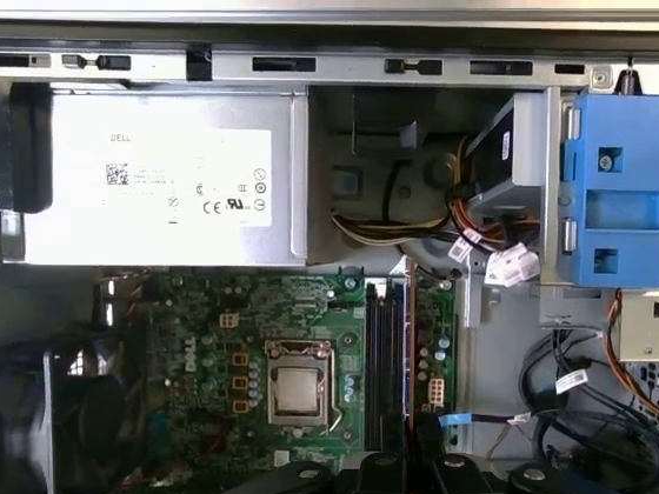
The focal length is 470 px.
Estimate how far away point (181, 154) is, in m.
0.21
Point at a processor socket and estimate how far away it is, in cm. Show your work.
Pixel: (299, 365)
Edges: (299, 340), (299, 426)
Size in pixels = 426 − 340 = 86 px
Real size ≈ 6.6 cm
Depth = focal length × real size / size in pixels = 470 × 6.6 / 86 = 36.1 cm
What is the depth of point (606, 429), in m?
0.36
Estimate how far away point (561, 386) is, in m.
0.34
